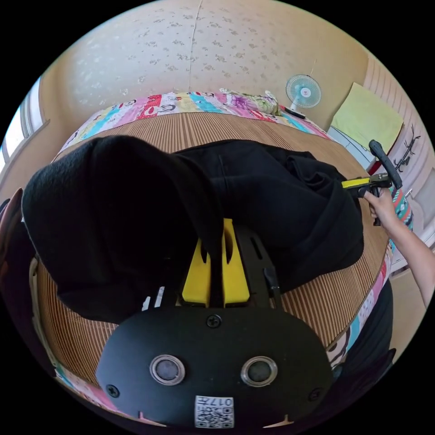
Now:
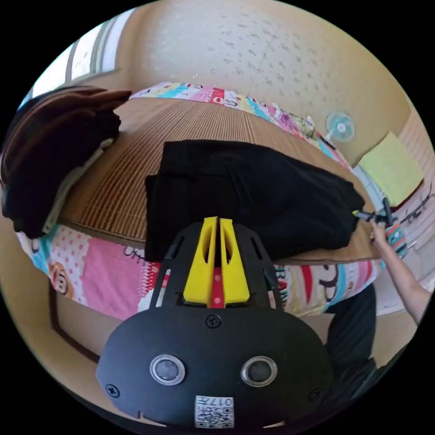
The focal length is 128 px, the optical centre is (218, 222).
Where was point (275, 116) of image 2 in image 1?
[227, 103]
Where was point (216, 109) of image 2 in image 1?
[146, 125]
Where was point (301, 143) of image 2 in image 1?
[268, 126]
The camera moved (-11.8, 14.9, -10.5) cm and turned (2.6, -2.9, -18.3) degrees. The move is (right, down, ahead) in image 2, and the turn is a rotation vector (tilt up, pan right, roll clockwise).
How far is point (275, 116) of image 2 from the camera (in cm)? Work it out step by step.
In image 1: (227, 103)
Lens distortion: too large to triangulate
Estimated depth ≈ 76.3 cm
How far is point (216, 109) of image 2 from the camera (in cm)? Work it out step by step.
In image 1: (146, 125)
Lens distortion: too large to triangulate
Estimated depth ≈ 46.7 cm
